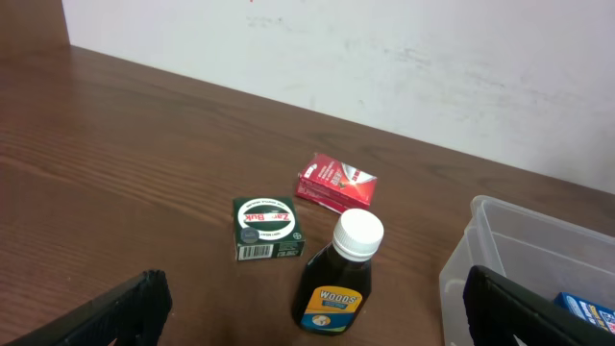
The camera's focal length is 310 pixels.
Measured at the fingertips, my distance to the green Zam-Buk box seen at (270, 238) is 19.6 centimeters.
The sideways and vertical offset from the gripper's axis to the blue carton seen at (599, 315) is 26.6 centimeters to the right and 17.0 centimeters down.
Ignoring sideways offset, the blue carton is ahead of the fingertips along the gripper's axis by 12.8 centimeters.
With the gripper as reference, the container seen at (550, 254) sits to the right.
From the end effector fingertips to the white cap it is 10.5 centimeters.
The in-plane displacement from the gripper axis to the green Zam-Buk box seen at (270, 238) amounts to 3.6 centimeters to the left and 10.7 centimeters down.
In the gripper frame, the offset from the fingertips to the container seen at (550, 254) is 24.4 centimeters to the right, 13.9 centimeters down and 17.5 centimeters forward.
